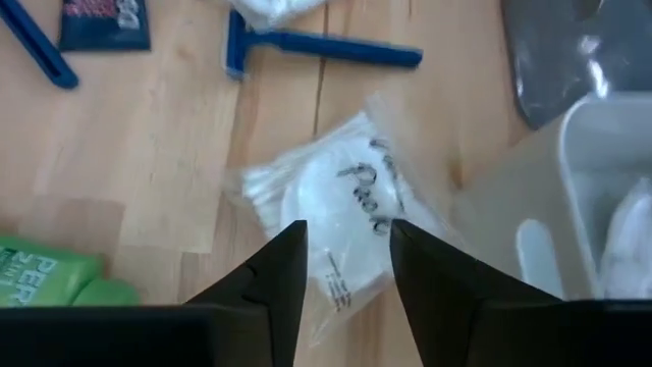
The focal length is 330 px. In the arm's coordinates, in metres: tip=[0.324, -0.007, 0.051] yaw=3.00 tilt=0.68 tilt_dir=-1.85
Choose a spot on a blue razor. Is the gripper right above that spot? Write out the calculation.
Blue razor: at (333, 47)
Going straight down, the gripper lands at: (338, 251)
Offset right in the picture ≈ 0.000 m
Offset up in the picture ≈ 0.116 m
Picture right, in the arm's axes = (cos(yaw), sin(yaw)) = (cos(3.00), sin(3.00)) = (-0.990, 0.141)
Picture up, in the arm's axes = (-sin(yaw), cos(yaw)) = (-0.141, -0.990)
Move = offset right * picture right + offset up * picture up = 0.000 * (-0.990, 0.141) + 0.116 * (-0.141, -0.990) = (-0.016, -0.115) m
Goal = tip + move = (0.324, -0.007) + (-0.016, -0.115) = (0.308, -0.122) m
Length of the move = sqrt((-0.016)^2 + (-0.115)^2) = 0.116 m
Lined up (within 0.02 m)? 0.116 >= 0.02, so no
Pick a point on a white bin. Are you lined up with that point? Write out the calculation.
White bin: at (535, 209)
Going straight down, the gripper lands at: (338, 251)
Offset right in the picture ≈ 0.077 m
Offset up in the picture ≈ 0.015 m
Picture right, in the arm's axes = (cos(yaw), sin(yaw)) = (cos(3.00), sin(3.00)) = (-0.990, 0.141)
Picture up, in the arm's axes = (-sin(yaw), cos(yaw)) = (-0.141, -0.990)
Move = offset right * picture right + offset up * picture up = 0.077 * (-0.990, 0.141) + 0.015 * (-0.141, -0.990) = (-0.078, -0.004) m
Goal = tip + move = (0.324, -0.007) + (-0.078, -0.004) = (0.246, -0.011) m
Length of the move = sqrt((-0.078)^2 + (-0.004)^2) = 0.078 m
Lined up (within 0.02 m)? 0.078 >= 0.02, so no
